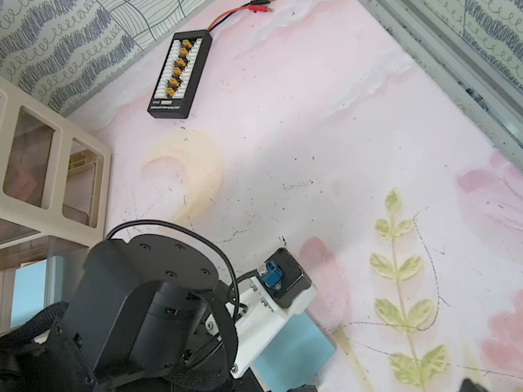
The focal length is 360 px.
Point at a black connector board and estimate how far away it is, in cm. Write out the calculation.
Pixel: (176, 88)
Edge pixels: (166, 117), (193, 31)
Size in pixels = √((193 - 166)² + (117 - 31)²) = 90 px
Real size ≈ 14.6 cm
Distance from the camera = focal length · real size / size in pixels = 360 · 14.6 / 90 = 58.4 cm
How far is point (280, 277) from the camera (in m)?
0.271
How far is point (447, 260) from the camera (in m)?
0.354
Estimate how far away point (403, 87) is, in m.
0.433
